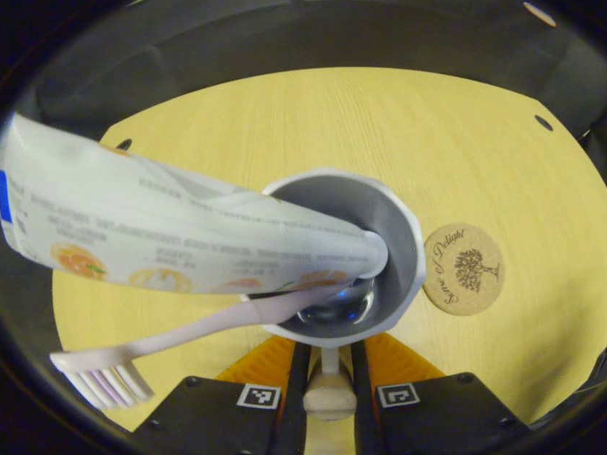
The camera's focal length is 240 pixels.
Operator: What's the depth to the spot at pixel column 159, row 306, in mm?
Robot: 213mm
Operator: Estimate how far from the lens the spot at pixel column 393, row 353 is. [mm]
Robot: 91mm
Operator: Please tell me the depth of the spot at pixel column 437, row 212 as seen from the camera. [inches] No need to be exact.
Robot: 8in
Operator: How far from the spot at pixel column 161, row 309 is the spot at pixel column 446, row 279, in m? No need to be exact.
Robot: 0.30m
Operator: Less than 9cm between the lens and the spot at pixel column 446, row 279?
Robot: no
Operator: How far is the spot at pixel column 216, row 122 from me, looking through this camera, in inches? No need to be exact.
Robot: 12in
